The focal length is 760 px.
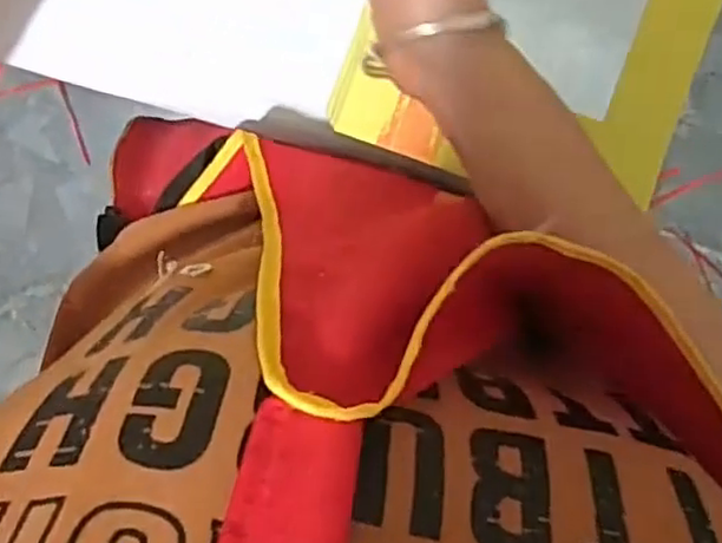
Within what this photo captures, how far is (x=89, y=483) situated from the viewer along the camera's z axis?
0.168 meters

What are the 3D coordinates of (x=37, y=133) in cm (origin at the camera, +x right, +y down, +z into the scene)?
(-55.5, -23.9, 129.1)

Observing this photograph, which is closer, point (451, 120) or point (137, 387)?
point (137, 387)

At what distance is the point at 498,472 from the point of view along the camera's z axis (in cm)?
19.1

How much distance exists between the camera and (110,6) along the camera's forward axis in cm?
40.3

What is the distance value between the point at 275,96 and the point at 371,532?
0.295 metres

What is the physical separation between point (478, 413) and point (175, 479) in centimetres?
7.9

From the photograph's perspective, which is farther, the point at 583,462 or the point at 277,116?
the point at 277,116

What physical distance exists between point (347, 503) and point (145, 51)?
0.318 meters

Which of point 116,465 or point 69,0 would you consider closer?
point 116,465

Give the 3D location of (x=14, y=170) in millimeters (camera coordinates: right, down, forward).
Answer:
(-596, -178, 1307)

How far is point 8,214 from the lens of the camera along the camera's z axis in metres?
1.332

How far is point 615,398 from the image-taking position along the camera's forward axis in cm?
23.9

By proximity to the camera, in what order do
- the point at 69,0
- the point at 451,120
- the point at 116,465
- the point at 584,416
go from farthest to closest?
1. the point at 69,0
2. the point at 451,120
3. the point at 584,416
4. the point at 116,465

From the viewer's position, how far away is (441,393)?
0.212m

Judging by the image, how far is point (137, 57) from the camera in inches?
16.25

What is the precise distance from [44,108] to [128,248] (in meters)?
1.051

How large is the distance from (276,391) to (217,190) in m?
0.197

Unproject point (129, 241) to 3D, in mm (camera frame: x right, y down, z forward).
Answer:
(-108, -15, 359)

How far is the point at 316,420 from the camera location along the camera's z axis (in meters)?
0.183

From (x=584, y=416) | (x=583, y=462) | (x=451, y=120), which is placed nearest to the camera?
(x=583, y=462)

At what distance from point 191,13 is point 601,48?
0.726 ft

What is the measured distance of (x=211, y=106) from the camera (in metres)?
0.424
